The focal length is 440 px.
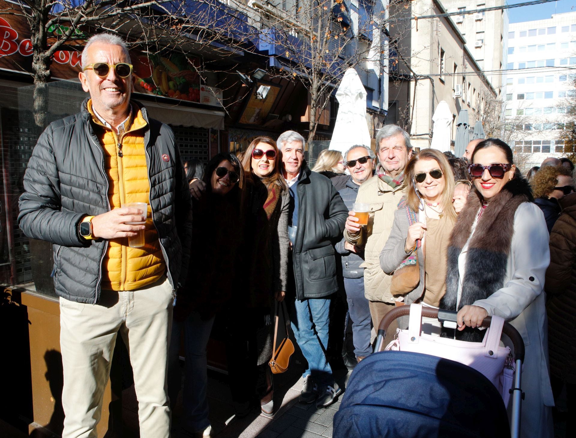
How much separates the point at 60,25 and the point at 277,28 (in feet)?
14.7

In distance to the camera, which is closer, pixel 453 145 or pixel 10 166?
pixel 10 166

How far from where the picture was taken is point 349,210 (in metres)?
4.29

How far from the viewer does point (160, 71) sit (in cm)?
944

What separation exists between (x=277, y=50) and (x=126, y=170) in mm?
9166

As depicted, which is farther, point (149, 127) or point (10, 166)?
point (10, 166)

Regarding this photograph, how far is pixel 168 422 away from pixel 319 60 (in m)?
7.85

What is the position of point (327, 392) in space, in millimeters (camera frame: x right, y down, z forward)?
(342, 1504, 3799)

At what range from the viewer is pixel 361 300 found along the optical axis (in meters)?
4.24

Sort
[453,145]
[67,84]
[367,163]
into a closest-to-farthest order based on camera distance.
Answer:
[67,84] → [367,163] → [453,145]

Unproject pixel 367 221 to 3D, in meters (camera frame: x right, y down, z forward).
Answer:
(0.59, 0.02, 3.22)

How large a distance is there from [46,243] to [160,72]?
7.27 metres

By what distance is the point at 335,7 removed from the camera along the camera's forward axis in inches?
518

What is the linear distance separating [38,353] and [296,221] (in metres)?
2.15

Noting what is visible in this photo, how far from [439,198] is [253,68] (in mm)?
9307

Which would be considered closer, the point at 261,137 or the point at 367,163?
the point at 261,137

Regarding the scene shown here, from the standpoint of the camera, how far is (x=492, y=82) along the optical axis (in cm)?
5712

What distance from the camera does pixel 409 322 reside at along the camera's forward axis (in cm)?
252

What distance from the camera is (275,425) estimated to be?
11.4 ft

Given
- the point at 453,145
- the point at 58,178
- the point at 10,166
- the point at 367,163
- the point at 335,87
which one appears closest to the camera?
the point at 58,178

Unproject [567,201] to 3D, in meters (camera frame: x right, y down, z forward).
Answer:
(2.09, -0.13, 3.28)

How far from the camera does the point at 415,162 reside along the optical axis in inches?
127

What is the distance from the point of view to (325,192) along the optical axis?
397 cm
